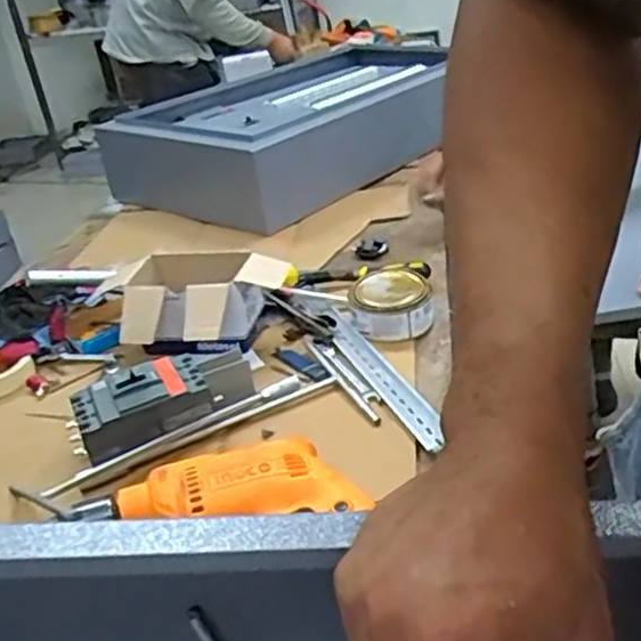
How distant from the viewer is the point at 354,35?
2.357 meters

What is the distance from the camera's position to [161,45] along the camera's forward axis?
2.261 m

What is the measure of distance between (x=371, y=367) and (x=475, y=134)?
1.761 ft

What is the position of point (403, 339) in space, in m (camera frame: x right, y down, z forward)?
(0.101, 0.023, 0.892)

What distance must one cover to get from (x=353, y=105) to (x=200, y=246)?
395 millimetres

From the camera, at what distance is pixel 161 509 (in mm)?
628

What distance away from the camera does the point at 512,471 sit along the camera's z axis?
0.838 feet

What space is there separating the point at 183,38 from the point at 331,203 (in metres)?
1.153

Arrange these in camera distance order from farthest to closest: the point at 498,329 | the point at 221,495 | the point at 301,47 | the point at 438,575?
the point at 301,47 > the point at 221,495 > the point at 498,329 > the point at 438,575

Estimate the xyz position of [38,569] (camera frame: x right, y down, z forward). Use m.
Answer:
(-0.117, 0.104, 0.327)

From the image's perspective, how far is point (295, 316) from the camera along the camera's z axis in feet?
3.183

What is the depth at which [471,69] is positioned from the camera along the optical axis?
1.106ft

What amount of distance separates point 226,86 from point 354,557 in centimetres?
155.8

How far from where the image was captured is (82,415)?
0.756 meters

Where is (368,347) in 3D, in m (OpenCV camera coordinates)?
(0.059, 0.032, 0.887)

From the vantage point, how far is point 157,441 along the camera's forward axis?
75.7 centimetres

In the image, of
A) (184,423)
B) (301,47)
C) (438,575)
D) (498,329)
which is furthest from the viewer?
(301,47)

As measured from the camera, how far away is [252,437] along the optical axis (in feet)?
2.600

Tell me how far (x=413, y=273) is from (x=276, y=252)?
344mm

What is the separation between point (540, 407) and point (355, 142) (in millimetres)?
1158

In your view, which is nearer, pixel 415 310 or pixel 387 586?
pixel 387 586

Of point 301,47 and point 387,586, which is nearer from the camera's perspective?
point 387,586
